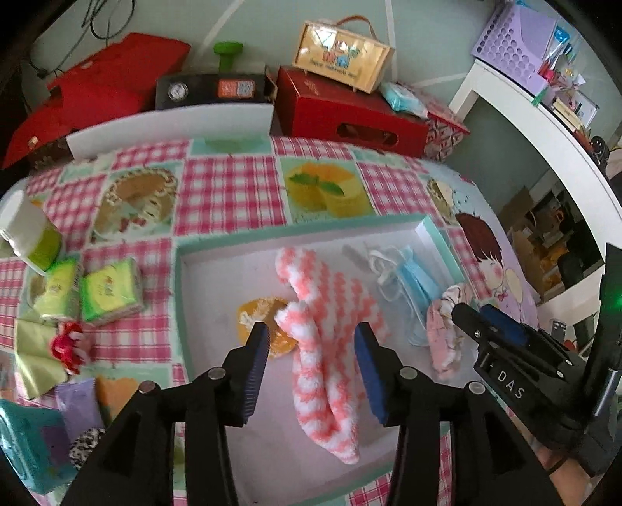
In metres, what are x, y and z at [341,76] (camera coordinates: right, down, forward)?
(0.071, -0.429, 0.406)

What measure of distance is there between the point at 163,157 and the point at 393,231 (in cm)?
32.4

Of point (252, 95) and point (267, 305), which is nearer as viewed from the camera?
point (267, 305)

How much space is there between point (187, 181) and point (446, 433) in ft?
1.357

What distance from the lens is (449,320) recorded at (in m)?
0.192

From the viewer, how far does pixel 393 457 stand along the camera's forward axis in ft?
0.527

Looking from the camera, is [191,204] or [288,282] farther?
[191,204]

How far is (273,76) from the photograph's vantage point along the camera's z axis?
47.9 cm

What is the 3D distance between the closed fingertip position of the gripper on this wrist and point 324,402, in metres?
0.058

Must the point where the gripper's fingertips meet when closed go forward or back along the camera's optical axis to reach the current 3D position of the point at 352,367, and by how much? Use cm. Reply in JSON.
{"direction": "forward", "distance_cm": 3.5}

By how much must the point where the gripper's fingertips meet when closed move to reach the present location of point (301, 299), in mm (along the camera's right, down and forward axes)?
(-6, -11, 46)

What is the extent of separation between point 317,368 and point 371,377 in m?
0.070

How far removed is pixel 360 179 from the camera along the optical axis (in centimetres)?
32.0

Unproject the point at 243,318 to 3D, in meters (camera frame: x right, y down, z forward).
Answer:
(-0.052, 0.040, 0.177)

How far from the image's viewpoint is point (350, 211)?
0.288 metres

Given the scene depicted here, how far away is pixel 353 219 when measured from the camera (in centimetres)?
24.1

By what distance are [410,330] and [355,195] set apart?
18.4 centimetres

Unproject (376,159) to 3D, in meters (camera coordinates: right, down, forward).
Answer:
(0.112, -0.182, 0.361)

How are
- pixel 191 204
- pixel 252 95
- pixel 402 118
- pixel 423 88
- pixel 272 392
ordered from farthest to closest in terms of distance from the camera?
pixel 423 88 → pixel 402 118 → pixel 252 95 → pixel 191 204 → pixel 272 392

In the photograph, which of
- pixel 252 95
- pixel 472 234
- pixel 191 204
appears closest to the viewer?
pixel 191 204

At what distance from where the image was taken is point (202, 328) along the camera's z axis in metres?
0.181

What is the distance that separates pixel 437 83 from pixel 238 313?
0.876 m

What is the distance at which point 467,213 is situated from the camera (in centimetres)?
36.0

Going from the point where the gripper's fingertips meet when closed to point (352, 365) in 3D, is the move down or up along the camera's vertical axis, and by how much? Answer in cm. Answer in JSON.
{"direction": "down", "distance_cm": 3.8}

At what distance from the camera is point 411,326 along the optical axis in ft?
0.748

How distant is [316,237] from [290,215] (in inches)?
1.70

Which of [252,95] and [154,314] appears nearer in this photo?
[154,314]
